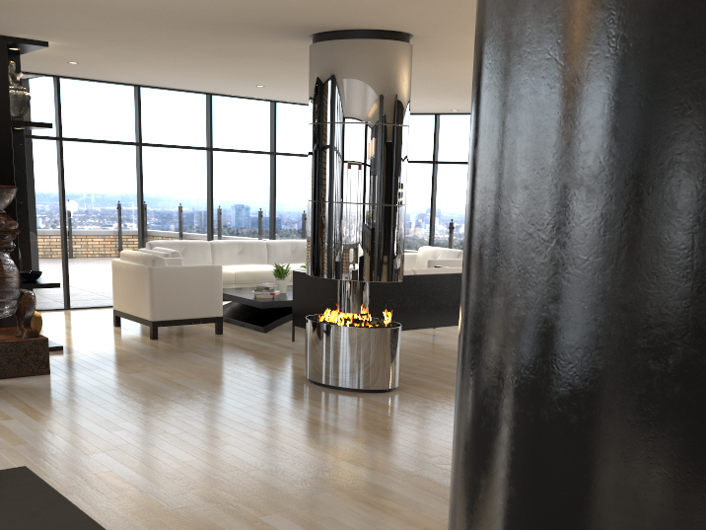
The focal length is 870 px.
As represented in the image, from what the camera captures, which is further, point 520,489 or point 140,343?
point 140,343

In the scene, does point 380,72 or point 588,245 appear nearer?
point 588,245

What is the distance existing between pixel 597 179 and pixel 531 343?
370 mm

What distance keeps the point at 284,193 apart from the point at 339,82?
607 centimetres

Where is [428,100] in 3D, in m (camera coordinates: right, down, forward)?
(0.98, -2.08, 11.54)

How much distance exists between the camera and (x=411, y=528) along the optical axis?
408 centimetres

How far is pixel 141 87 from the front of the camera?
11.4 m

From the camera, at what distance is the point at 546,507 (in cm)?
187

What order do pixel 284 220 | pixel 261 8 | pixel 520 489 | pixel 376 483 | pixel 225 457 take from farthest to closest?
pixel 284 220, pixel 261 8, pixel 225 457, pixel 376 483, pixel 520 489

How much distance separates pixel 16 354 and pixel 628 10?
21.0 ft

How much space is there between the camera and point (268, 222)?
41.6 feet

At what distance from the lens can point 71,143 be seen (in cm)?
1095

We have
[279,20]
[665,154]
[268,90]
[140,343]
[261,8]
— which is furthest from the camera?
[268,90]

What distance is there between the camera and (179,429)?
18.8ft

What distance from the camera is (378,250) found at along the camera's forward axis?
6.82 metres

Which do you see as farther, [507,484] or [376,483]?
[376,483]

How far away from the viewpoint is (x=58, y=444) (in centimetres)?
534

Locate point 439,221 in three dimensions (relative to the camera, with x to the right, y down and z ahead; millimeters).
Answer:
(1325, -652, 13489)

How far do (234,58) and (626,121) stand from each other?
7.22 metres

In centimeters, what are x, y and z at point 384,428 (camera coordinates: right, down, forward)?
(21, 112, 588)

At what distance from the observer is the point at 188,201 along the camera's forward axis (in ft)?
39.1

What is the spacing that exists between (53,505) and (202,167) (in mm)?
10814

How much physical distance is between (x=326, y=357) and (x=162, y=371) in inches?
59.9
